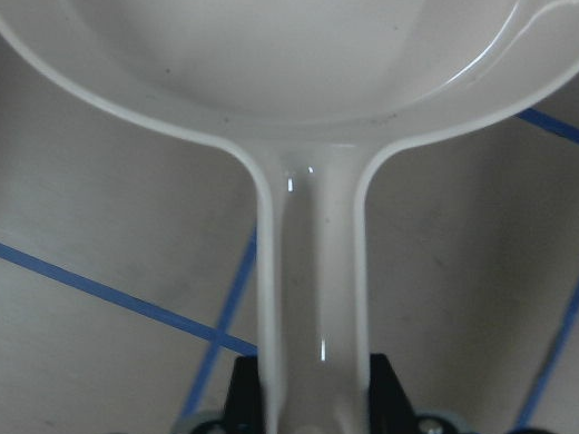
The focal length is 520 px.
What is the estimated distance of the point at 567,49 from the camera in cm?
17.5

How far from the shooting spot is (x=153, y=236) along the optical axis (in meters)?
0.367

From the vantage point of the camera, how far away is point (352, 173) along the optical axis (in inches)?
6.07

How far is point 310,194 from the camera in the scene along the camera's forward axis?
15.4 cm

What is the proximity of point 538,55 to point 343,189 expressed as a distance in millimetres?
94

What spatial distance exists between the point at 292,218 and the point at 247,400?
5.2 cm

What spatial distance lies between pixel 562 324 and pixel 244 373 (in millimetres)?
323

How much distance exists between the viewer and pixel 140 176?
0.362 m

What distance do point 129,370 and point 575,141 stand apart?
35.9cm

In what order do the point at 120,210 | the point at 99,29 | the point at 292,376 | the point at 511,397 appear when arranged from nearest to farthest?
the point at 292,376 < the point at 99,29 < the point at 120,210 < the point at 511,397

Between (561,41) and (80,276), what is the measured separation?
1.066ft

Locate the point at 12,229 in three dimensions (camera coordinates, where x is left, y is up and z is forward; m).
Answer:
(0.197, -0.009, 0.362)

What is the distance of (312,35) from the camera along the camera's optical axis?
21.0 cm

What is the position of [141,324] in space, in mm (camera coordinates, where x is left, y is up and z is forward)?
(107, -78, 373)

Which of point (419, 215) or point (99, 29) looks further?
point (419, 215)

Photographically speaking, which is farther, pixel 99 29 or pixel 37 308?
pixel 37 308

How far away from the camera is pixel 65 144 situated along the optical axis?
14.04 inches

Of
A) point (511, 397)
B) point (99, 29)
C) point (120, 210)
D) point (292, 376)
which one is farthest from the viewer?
point (511, 397)

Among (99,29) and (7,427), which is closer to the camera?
(99,29)

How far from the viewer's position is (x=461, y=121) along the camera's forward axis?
16.8 cm

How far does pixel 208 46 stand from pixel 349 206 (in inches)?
3.96

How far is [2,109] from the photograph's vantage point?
13.87 inches

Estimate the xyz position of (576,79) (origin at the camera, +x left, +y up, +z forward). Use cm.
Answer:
(-20.2, 9.7, 36.8)
